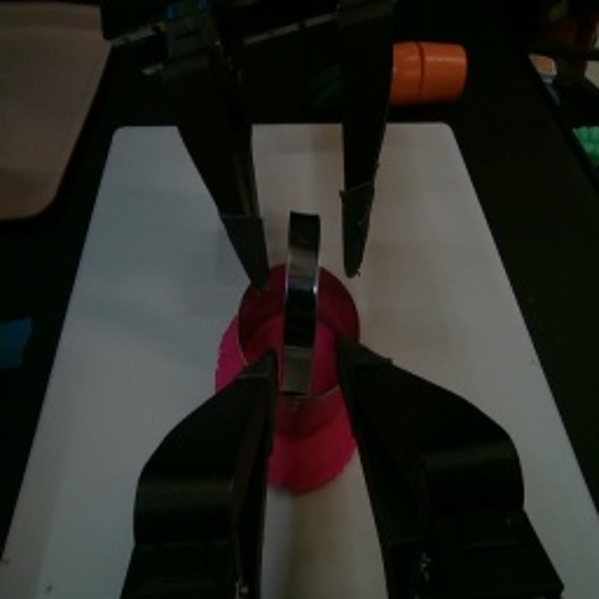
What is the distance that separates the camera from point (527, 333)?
0.230 metres

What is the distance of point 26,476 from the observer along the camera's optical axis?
17.8 centimetres

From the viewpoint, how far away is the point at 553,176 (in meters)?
0.298

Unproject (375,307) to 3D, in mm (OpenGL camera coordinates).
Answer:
(47, -1, -233)

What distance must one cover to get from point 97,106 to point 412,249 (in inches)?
10.82

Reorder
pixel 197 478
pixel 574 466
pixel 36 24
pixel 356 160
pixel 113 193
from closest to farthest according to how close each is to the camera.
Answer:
pixel 197 478
pixel 356 160
pixel 574 466
pixel 113 193
pixel 36 24

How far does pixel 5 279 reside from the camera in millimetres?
228

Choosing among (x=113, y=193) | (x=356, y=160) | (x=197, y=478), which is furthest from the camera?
(x=113, y=193)

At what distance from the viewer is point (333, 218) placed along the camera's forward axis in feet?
0.867

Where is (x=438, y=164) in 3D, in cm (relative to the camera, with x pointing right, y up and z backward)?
(11.1, 8.5, -29.6)

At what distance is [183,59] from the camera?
0.447ft

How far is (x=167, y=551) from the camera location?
64mm

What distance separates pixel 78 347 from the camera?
0.210 metres

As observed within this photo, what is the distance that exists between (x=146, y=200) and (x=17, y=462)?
146 millimetres

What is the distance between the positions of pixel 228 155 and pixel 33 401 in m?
0.150

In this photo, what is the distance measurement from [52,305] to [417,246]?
239 mm

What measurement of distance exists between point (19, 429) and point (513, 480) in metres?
0.223

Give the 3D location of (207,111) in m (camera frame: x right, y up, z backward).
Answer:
(-0.037, 0.056, -0.141)

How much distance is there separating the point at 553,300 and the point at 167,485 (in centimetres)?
26.3

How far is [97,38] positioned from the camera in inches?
14.08

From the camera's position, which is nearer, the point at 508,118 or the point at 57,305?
the point at 57,305

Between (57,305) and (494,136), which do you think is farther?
(494,136)

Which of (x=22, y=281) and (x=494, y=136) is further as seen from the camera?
(x=494, y=136)
